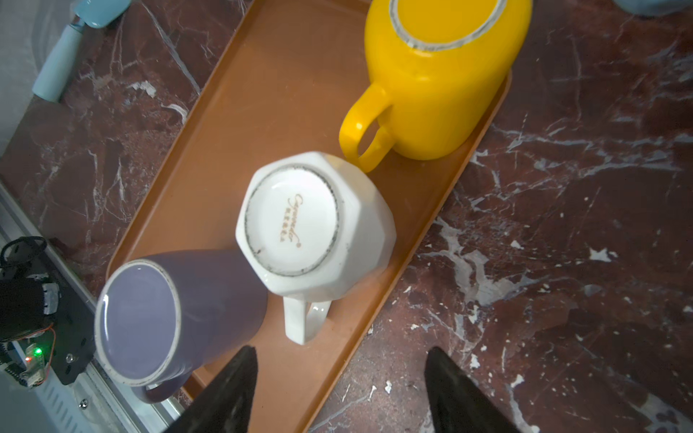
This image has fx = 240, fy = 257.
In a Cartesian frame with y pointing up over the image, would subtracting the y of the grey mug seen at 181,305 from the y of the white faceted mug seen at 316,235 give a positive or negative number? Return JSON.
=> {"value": "positive"}
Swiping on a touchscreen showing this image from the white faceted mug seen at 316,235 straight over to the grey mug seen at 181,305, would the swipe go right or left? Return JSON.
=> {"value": "left"}
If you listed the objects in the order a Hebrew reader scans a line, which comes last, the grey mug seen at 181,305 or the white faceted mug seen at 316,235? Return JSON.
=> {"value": "the grey mug"}
